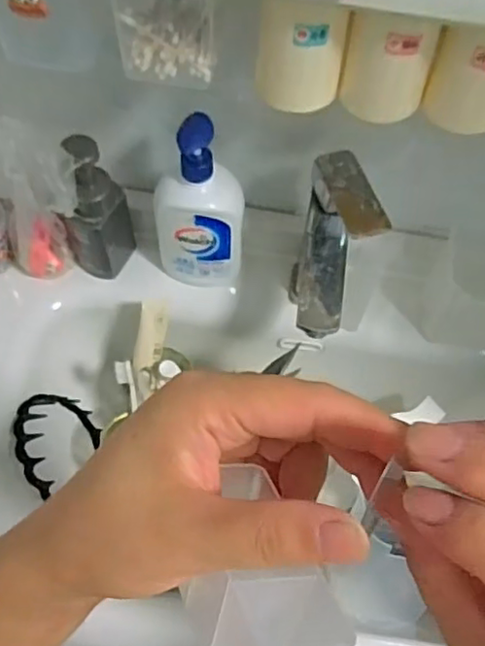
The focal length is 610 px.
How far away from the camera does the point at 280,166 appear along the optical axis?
68.9cm

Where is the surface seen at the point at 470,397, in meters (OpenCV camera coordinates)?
(0.274, 0.096, 0.726)

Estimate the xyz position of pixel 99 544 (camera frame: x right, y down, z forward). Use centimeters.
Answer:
(-4.2, 6.5, 16.9)

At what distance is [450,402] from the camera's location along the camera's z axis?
741mm

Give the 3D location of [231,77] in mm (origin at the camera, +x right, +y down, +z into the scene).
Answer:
(-10, -226, 651)

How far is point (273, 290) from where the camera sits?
2.360 ft

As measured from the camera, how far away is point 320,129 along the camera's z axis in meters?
0.675

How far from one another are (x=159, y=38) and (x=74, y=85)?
0.178 metres

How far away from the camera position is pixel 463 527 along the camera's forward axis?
0.135 meters

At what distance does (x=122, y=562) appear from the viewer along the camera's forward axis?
0.166 metres

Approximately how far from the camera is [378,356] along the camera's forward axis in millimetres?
748

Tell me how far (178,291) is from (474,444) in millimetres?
618

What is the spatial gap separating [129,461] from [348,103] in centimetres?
42.0

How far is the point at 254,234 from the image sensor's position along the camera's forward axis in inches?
28.34

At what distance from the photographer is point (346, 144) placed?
0.676 m

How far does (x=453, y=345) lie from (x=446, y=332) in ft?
0.055

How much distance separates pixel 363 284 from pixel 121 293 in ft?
0.920
